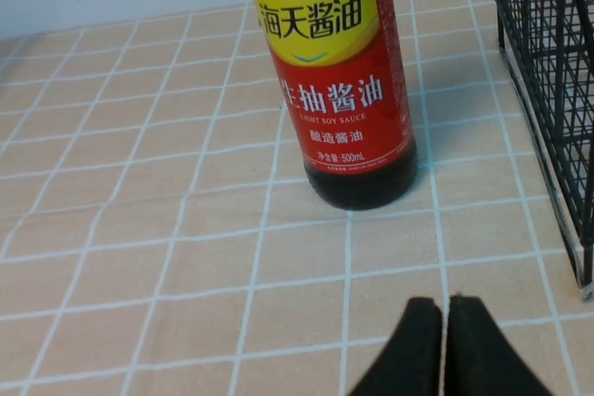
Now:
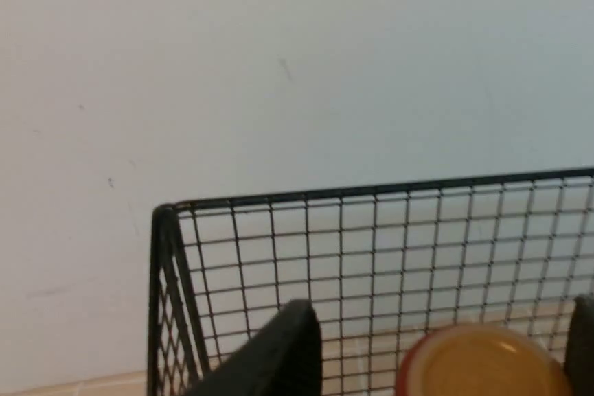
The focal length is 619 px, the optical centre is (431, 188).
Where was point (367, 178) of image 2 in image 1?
out of view
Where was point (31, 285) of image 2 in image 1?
out of view
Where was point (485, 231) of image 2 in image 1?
out of view
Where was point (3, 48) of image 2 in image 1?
out of view
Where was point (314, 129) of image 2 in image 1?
out of view
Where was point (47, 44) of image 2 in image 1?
out of view
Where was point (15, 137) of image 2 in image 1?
out of view
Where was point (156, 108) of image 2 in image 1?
out of view
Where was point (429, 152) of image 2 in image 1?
out of view
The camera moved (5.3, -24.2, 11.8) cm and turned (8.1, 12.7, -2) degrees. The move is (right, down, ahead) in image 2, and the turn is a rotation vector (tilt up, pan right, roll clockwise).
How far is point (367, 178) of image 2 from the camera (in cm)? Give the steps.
In image 1: out of view, so can't triangulate
Depth by eye ≈ 39.9 cm
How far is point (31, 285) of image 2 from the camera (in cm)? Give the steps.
In image 1: out of view, so can't triangulate
Depth by eye ≈ 37.8 cm
